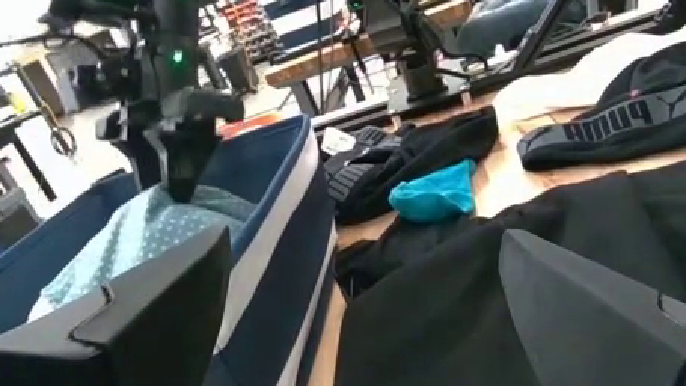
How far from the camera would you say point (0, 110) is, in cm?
The depth is 355.0cm.
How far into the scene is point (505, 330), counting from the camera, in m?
0.263m from the camera.
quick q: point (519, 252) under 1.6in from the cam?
No.
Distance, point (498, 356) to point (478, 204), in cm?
roughly 23.9cm
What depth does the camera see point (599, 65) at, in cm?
63.0cm.
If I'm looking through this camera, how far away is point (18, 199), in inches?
Around 129.8in.
